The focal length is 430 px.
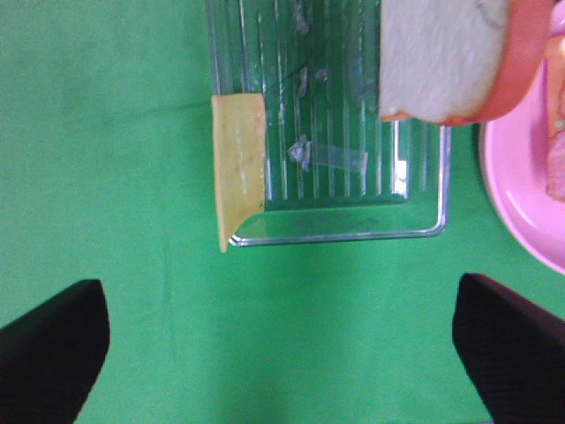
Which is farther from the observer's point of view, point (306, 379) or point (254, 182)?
point (306, 379)

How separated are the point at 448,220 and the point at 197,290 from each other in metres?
0.189

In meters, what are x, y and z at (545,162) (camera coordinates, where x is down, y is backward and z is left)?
(-0.020, -0.300, -0.180)

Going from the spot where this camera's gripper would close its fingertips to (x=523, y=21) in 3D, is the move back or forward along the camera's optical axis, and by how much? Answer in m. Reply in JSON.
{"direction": "forward", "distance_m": 0.031}

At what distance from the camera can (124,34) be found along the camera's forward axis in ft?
0.911

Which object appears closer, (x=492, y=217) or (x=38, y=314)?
(x=38, y=314)

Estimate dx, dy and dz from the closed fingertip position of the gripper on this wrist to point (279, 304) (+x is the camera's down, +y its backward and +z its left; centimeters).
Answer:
(5.1, -20.4, 0.1)

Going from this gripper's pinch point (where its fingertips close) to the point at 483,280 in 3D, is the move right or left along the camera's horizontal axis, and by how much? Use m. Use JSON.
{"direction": "right", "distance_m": 0.052}

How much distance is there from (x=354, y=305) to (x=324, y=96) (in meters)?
0.155

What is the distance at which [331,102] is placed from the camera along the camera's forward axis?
29.1 cm

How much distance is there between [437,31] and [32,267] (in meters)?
0.297

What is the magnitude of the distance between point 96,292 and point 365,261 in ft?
0.773

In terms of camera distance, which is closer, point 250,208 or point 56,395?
point 56,395

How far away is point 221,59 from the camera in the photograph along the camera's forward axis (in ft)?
0.929

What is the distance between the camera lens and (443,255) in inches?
12.66

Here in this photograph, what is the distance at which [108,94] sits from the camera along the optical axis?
28.5cm

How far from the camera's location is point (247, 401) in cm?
34.3

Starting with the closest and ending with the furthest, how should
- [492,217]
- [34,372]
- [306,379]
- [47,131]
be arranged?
[34,372], [47,131], [492,217], [306,379]

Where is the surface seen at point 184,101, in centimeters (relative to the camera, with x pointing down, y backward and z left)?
(-6.0, -28.8, 6.4)

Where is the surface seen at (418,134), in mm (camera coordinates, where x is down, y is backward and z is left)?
(-39, -298, -94)

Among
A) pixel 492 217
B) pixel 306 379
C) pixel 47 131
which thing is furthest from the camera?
pixel 306 379

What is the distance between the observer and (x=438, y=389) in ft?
1.143

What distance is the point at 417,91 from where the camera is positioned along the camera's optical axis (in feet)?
0.753

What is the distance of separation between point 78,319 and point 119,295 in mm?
228

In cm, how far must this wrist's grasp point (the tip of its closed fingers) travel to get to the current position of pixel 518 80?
12.1

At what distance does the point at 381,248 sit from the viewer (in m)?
0.318

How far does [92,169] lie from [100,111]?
0.039m
